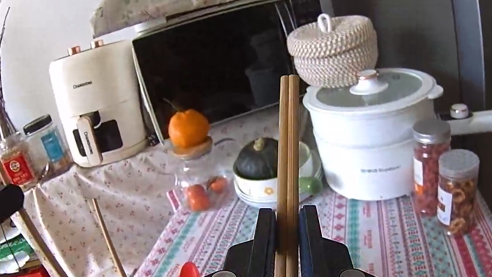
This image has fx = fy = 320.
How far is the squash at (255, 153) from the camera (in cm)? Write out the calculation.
True size ~ 7.6 cm
Opposite edges: (255, 139), (255, 180)
Size in the image = 180 - 139 = 41 px
Distance from the camera = focal length * true size / size in the image = 320 * 7.6 / 41 = 59.3 cm
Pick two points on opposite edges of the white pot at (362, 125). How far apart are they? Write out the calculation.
True size ~ 22.2 cm
Opposite edges: (365, 71), (402, 195)
Size in the image = sqrt((402 - 365)**2 + (195 - 71)**2) = 129 px
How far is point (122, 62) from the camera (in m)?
0.711
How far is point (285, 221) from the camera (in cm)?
11.6
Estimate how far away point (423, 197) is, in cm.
45.6
